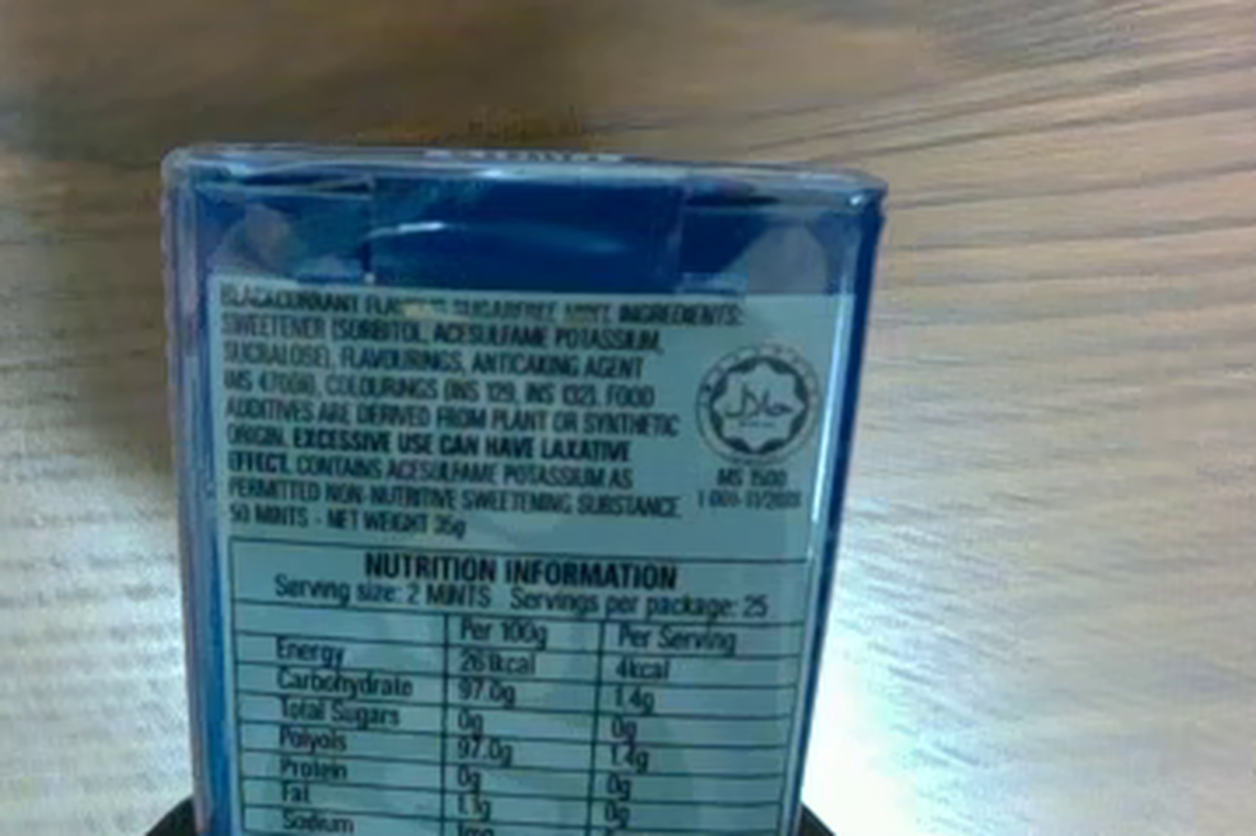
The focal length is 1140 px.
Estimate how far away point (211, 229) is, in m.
0.060
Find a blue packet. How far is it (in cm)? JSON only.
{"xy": [519, 348], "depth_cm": 6.0}
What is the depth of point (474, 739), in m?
0.067
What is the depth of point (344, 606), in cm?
6.5
